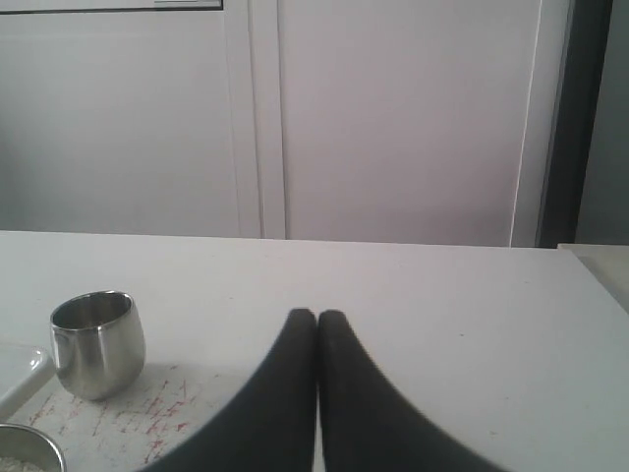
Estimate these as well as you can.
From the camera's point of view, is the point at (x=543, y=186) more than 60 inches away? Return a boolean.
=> false
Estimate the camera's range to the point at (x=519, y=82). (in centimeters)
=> The camera is 105.2 centimeters from the point at (x=519, y=82).
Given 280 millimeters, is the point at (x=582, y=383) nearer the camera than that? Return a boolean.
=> false
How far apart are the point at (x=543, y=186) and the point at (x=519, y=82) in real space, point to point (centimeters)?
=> Approximately 24.5 centimeters.
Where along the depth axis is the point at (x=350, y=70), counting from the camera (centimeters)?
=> Somewhere near 108.2 centimeters.
